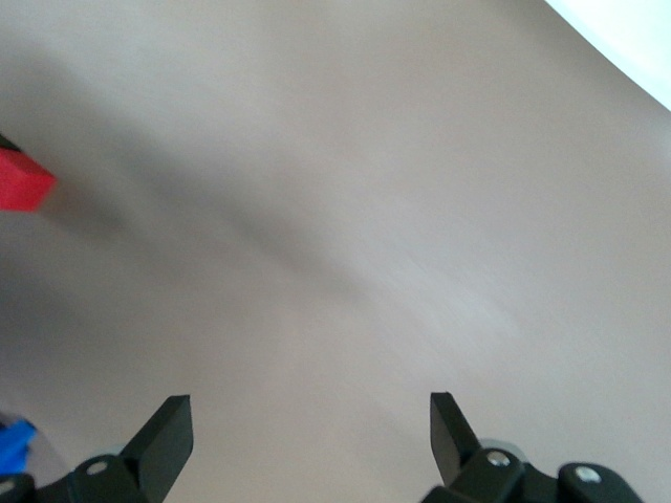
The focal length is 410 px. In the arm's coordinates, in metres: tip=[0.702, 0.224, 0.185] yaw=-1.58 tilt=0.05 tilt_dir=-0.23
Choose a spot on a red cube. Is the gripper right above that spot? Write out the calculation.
Red cube: pixel (26, 182)
Going straight down, the gripper lands at: (321, 309)
Error right in the picture ≈ -0.226 m
Error up in the picture ≈ 0.108 m
Picture right, in the arm's axes = (cos(yaw), sin(yaw)) = (cos(-1.58), sin(-1.58)) = (-0.009, -1.000)
Picture up, in the arm's axes = (-sin(yaw), cos(yaw)) = (1.000, -0.009)
Move = error right × picture right + error up × picture up = -0.226 × (-0.009, -1.000) + 0.108 × (1.000, -0.009) = (0.110, 0.225) m
Goal = tip + move = (0.702, 0.224) + (0.110, 0.225) = (0.812, 0.449) m
Length of the move = √(0.110² + 0.225²) = 0.250 m
Lined up (within 0.02 m)? 0.250 ≥ 0.02, so no
